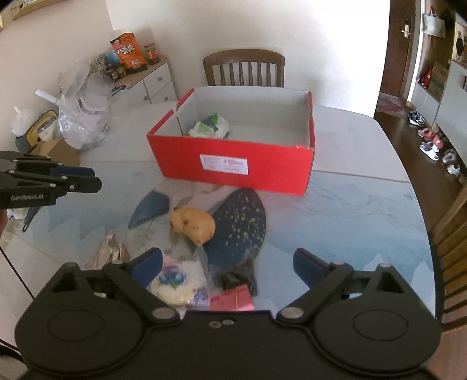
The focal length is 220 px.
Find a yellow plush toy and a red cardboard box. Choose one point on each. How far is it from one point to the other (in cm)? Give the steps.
Yellow plush toy: pixel (197, 224), depth ≈ 30.2 cm
Red cardboard box: pixel (266, 152), depth ≈ 31.1 cm
Difference in the image plane ≈ 14.4 cm
Depth difference = 31.1 - 30.2 = 0.9 cm
Straight-line distance = √(difference in the image plane² + depth difference²) = √(14.4² + 0.9²) = 14.4 cm
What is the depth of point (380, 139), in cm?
45.0
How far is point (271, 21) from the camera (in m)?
0.848
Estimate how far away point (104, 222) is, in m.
0.389
